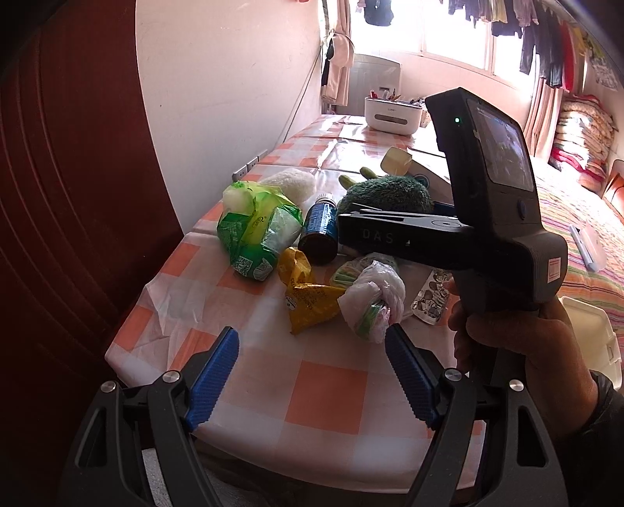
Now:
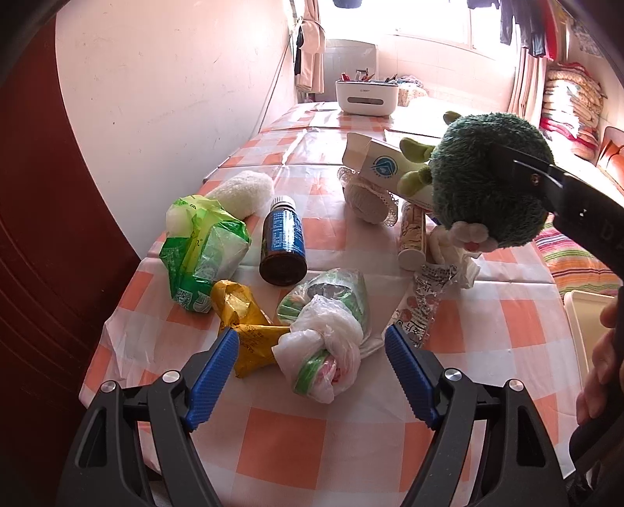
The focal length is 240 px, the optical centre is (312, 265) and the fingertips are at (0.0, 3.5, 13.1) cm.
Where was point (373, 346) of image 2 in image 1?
[405, 314]
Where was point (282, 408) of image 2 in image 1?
[330, 361]
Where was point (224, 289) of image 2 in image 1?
[294, 254]
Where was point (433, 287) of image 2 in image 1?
[448, 277]
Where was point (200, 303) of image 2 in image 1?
[261, 269]
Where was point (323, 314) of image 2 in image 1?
[382, 272]
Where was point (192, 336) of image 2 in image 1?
[244, 300]
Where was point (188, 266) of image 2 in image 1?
[248, 239]
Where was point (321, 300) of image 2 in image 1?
[378, 264]
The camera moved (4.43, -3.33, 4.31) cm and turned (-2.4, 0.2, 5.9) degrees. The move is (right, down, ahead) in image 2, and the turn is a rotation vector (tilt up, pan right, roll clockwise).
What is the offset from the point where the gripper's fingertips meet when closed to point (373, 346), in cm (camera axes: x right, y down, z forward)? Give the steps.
Match in image 1: (405, 314)
Lens distortion: small
Without the rotation = (405, 314) rotated by (2.4, -0.2, -5.9) degrees = (407, 294)
Disparity in y = 294 - 346 = -52 px
Pixels from centre = 294 - 265 = 29 px
Depth = (focal length × move down - pixels from centre × move ahead) / disparity = (240 × (-3.33) - 29 × 4.31) / (-52) = (-799.2 - 124.99) / (-52) = -924.19 / (-52) = 17.8 cm
Right of the camera ≈ 4.9 cm
Down from the camera ≈ 6.5 cm
From the fingertips = (right, down, depth) - fingertips = (4.9, 6.5, 17.8) - (0.0, 3.5, 13.1) = (4.9, 3.0, 4.7) cm
Between the fingers? no
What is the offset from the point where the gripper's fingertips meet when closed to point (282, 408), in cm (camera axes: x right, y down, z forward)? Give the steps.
Match in image 1: (330, 361)
Lens distortion: too large to triangulate
Depth ≈ 15.1 cm
Right of the camera ≈ -2.1 cm
Down from the camera ≈ 10.4 cm
From the fingertips = (right, down, depth) - fingertips = (-2.1, 10.4, 15.1) - (0.0, 3.5, 13.1) = (-2.1, 6.9, 2.0) cm
Between the fingers? no
